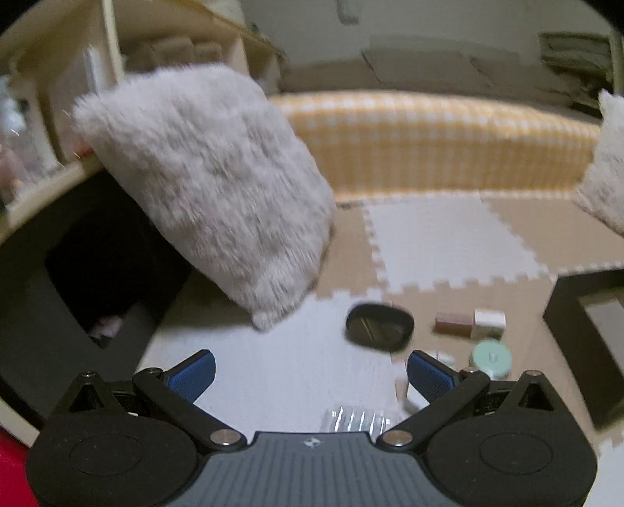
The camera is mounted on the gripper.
Input: I want to know how far the point at (x=236, y=351) is from the camera.
Output: The scene depth at the point at (x=236, y=351) is 34.6 cm.
Input: I want to know how far the point at (x=210, y=290) is from the camera.
Output: The scene depth at the point at (x=210, y=290) is 45.2 cm.
Input: I want to know how far the point at (x=136, y=115) is from the camera.
Output: The scene depth at the point at (x=136, y=115) is 21.3 cm.
